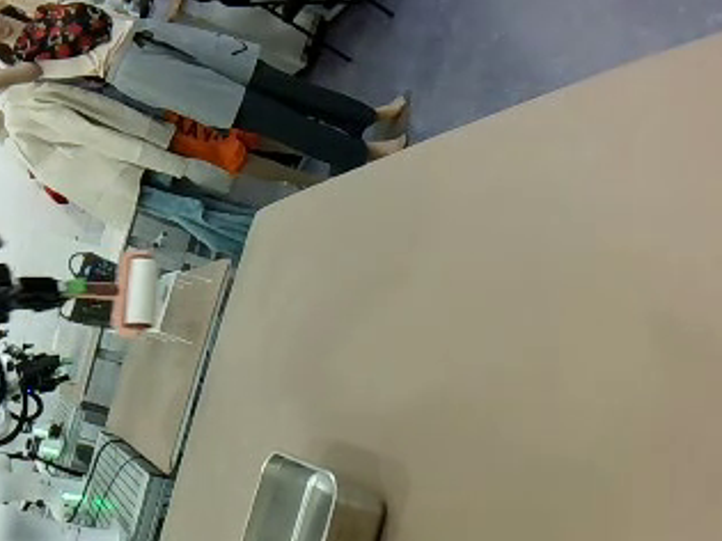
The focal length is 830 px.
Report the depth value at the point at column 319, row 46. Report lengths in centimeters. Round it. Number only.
446
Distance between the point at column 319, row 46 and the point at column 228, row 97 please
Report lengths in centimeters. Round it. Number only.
184
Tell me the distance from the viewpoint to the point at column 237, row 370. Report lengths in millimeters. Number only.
1175
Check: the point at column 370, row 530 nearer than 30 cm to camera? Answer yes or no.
No
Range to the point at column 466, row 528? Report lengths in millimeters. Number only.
582
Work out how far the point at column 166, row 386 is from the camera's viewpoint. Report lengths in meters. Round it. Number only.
2.23
